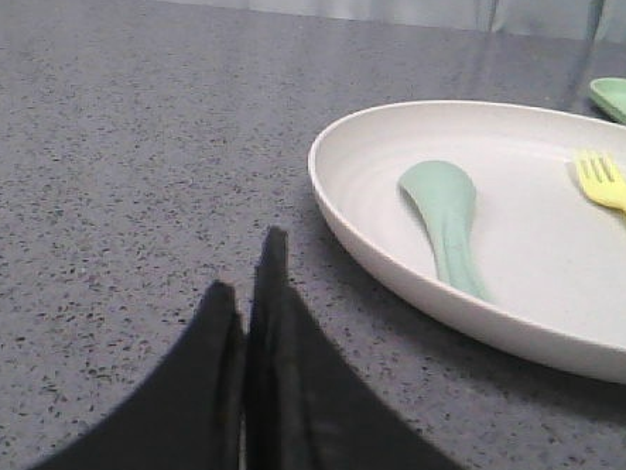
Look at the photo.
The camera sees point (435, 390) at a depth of 0.234 m.
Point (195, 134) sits 0.400 m from the camera.
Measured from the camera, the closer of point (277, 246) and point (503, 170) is point (277, 246).
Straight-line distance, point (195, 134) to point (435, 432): 0.241 m.
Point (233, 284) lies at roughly 0.272 m from the camera.
